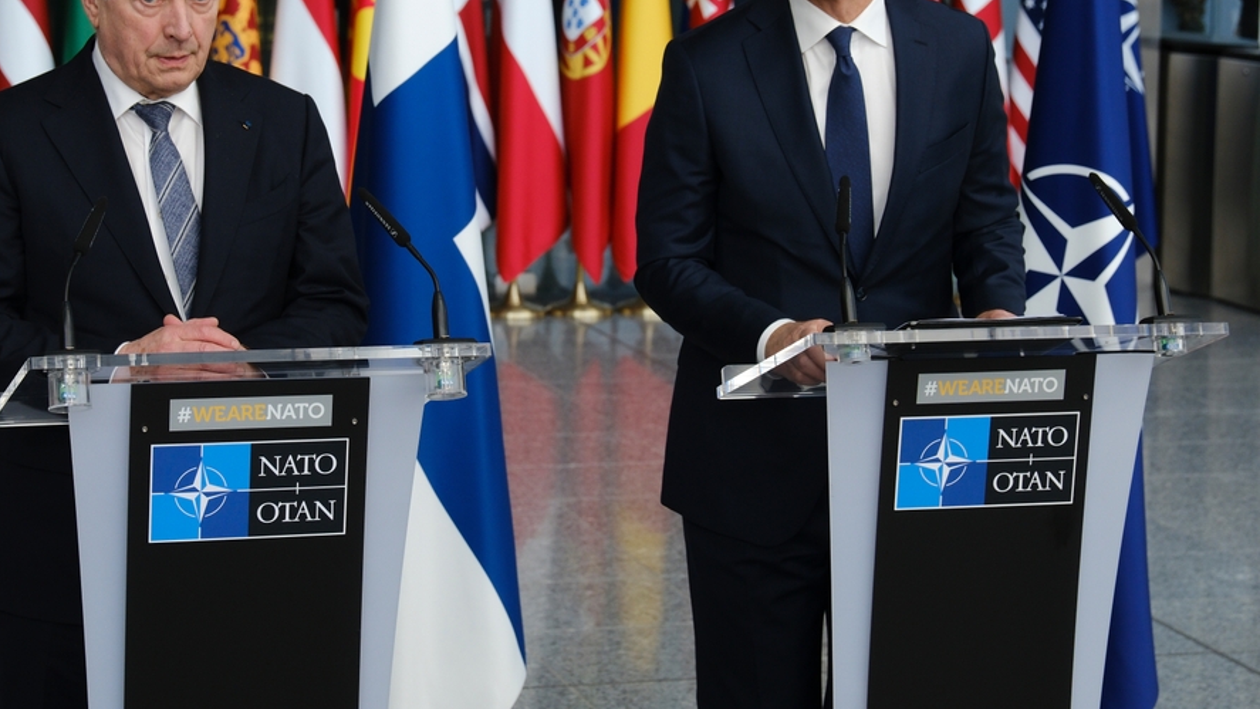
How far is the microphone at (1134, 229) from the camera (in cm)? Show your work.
Edges: (1098, 174), (1166, 317)
Physical size parallel to the image plane ≈ 16.8 cm
Apparent size = √((1166 - 1098)² + (317 - 174)²) = 158 px
Focal length ≈ 3440 px
Distance from the camera = focal length · physical size / apparent size = 3440 · 16.8 / 158 = 365.8 cm
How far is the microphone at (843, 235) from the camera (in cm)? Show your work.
Edges: (841, 176), (849, 326)
Physical size parallel to the image plane ≈ 15.4 cm
Apparent size = √((849 - 841)² + (326 - 176)²) = 150 px
Distance from the camera = focal length · physical size / apparent size = 3440 · 15.4 / 150 = 353.2 cm
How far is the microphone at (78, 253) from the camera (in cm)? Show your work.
Edges: (99, 198), (65, 350)
Physical size parallel to the image plane ≈ 15.6 cm
Apparent size = √((99 - 65)² + (350 - 198)²) = 156 px
Distance from the camera = focal length · physical size / apparent size = 3440 · 15.6 / 156 = 344.0 cm
